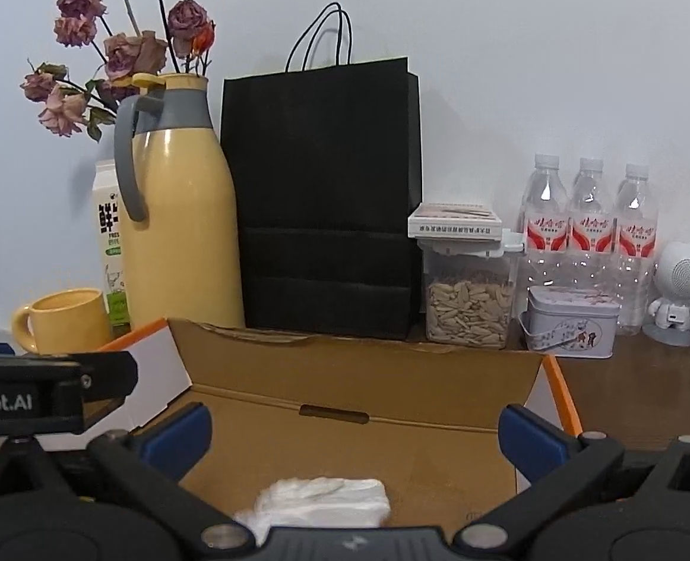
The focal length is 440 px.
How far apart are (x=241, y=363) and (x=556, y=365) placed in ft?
0.83

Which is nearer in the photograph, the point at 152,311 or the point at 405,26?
the point at 152,311

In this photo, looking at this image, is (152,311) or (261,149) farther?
(261,149)

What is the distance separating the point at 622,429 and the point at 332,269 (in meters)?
0.36

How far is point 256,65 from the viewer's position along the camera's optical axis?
2.019 ft

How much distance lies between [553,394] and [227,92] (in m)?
0.52

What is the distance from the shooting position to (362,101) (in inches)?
18.79

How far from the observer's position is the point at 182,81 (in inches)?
16.50

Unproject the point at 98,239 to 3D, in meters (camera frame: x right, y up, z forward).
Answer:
(-0.341, 0.061, 0.544)

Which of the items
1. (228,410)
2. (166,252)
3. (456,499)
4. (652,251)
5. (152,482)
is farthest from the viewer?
(652,251)

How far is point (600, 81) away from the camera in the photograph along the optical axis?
483 millimetres

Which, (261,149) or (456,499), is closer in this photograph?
(456,499)

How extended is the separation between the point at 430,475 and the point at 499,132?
1.490 ft

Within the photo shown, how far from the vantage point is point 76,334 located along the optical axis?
1.364 feet

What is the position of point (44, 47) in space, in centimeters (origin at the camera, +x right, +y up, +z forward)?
(-68.9, 54.1, 73.1)

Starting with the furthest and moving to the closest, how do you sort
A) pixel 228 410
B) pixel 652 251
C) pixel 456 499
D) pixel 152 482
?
1. pixel 652 251
2. pixel 228 410
3. pixel 456 499
4. pixel 152 482

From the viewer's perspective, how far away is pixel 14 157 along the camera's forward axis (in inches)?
32.52

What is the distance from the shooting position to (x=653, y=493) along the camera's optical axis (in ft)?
0.19

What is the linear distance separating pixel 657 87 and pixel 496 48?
239 mm

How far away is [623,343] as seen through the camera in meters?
0.48

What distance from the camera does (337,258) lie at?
527mm

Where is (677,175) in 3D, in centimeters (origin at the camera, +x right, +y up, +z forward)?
(46.4, 15.4, 47.7)

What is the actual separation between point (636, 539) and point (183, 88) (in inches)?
19.68
